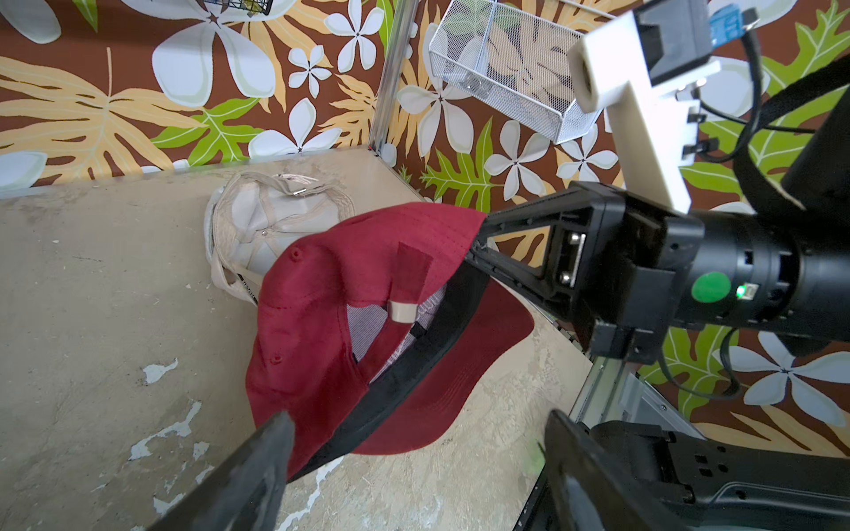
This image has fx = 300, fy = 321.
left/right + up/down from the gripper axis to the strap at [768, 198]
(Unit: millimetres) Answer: You'd move 169 millimetres to the right and 48 millimetres up.
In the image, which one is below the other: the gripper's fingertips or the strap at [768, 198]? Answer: In the image, the gripper's fingertips are below the strap at [768, 198].
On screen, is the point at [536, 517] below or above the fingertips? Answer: The point at [536, 517] appears below the fingertips in the image.
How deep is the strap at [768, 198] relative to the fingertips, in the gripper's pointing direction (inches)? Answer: 3.1 inches from the fingertips.
